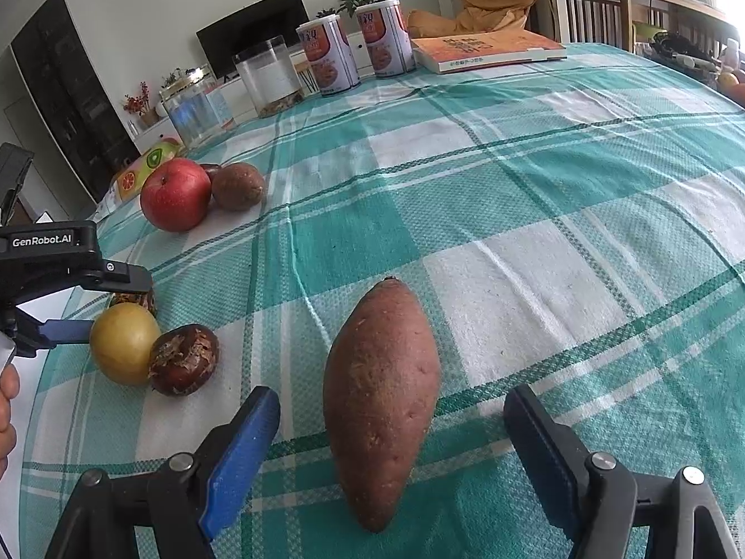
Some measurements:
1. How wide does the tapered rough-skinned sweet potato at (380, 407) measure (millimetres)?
36 mm
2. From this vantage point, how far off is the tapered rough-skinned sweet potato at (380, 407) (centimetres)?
9.6 cm
